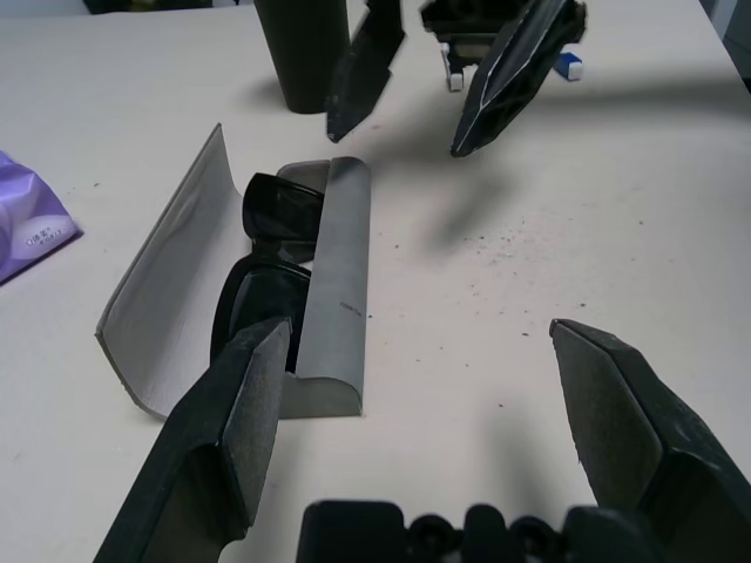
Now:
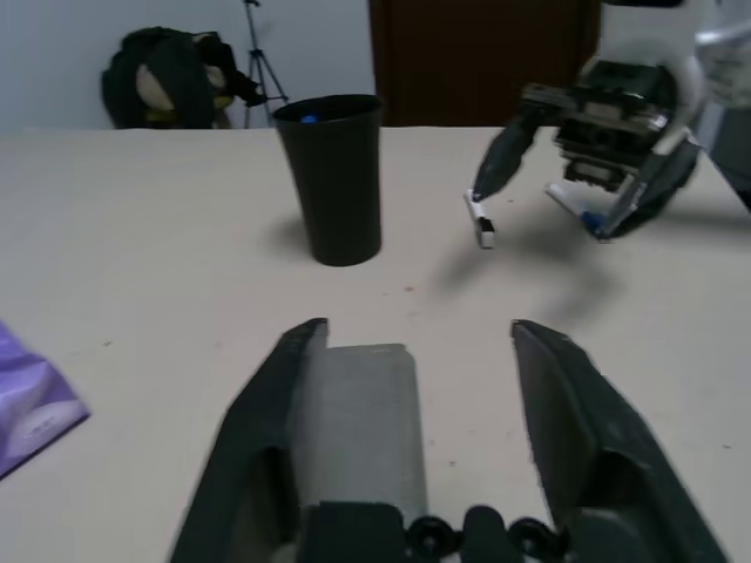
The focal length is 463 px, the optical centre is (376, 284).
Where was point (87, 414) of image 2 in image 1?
[80, 232]
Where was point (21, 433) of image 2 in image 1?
[22, 238]
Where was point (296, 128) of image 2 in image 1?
out of view
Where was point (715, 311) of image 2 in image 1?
[663, 129]
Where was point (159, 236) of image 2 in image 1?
[142, 101]
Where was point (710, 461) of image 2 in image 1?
[624, 234]
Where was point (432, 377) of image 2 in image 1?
[388, 190]
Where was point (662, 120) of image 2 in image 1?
out of view
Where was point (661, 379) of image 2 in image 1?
[598, 181]
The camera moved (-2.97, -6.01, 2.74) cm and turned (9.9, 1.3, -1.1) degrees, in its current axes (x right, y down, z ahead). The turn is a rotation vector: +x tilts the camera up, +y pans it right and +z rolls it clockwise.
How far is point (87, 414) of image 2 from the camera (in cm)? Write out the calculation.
In image 1: (80, 232)
Lens distortion: small
Corrected for the turn = (80, 232) rotated by (-9.9, -1.3, 1.1) degrees = (67, 306)
Parallax in y = 306 - 414 = -108 px
Pixels from centre = 306 - 284 = 22 px
Depth = (focal length × move down - pixels from centre × move ahead) / parallax = (463 × (-6.01) - 22 × 2.74) / (-108) = (-2782.63 - 60.28) / (-108) = -2842.91 / (-108) = 26.3 cm
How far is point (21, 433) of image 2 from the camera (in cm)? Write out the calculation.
In image 1: (22, 238)
Lens distortion: small
Corrected for the turn = (22, 238) rotated by (-9.9, -1.3, 1.1) degrees = (7, 311)
Parallax in y = 311 - 433 = -122 px
Pixels from centre = 311 - 284 = 27 px
Depth = (focal length × move down - pixels from centre × move ahead) / parallax = (463 × (-6.01) - 27 × 2.74) / (-122) = (-2782.63 - 73.98) / (-122) = -2856.61 / (-122) = 23.4 cm
